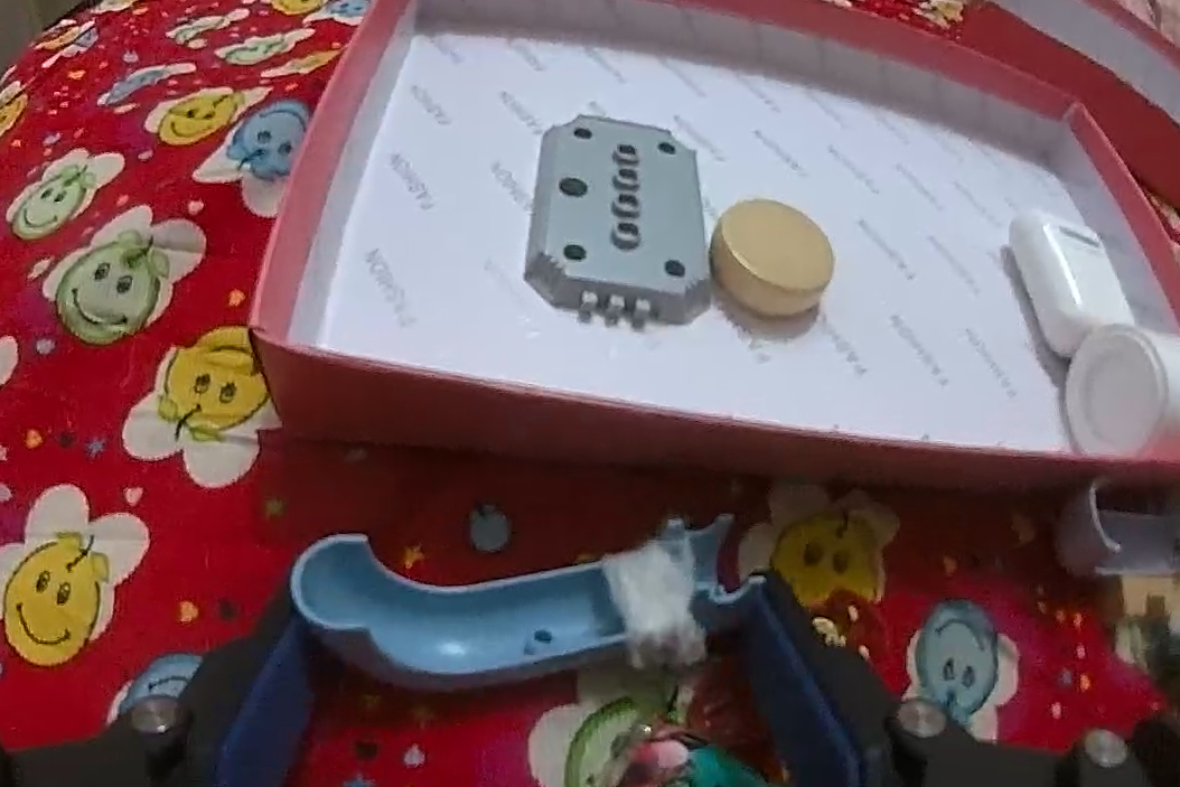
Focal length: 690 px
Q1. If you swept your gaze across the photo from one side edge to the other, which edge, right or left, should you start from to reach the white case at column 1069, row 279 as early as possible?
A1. right

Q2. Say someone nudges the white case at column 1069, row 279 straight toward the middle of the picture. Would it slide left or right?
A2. left

